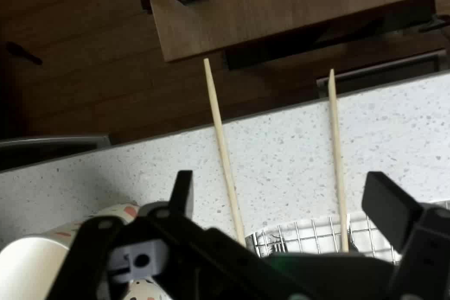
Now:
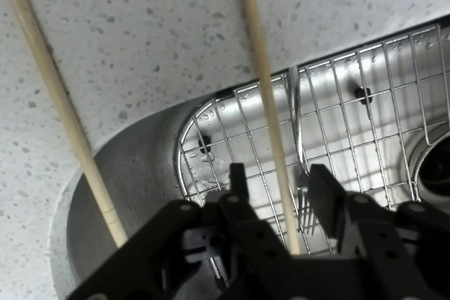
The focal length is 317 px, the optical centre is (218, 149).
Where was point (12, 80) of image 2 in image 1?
[212, 199]
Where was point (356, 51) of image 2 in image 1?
hidden
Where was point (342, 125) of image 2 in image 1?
hidden
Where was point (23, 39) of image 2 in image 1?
[222, 182]
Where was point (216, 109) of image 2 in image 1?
hidden
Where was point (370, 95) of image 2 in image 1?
hidden
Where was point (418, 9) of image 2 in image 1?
[425, 197]
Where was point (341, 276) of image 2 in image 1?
on the gripper
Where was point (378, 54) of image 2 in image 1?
hidden
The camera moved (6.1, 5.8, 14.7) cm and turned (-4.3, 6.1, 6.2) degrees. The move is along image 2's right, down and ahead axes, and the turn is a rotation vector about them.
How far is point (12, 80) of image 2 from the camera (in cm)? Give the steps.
Same point in image 1: (212, 199)
Lens distortion: small
Corrected for the turn = (212, 199) rotated by (4.3, -6.1, -6.2) degrees = (182, 177)
Parallax in x = 182 - 12 = 170 px
Pixels from centre = 182 - 218 = -36 px
Depth = (focal length * move right - pixels from centre * move ahead) / parallax = (317 * 6.1 - (-36) * 14.7) / 170 = (1933.7 - (-529.2)) / 170 = 2462.9 / 170 = 14.5 cm
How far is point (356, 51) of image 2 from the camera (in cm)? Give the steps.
Same point in image 1: hidden, so can't triangulate
Depth ~ 34.3 cm
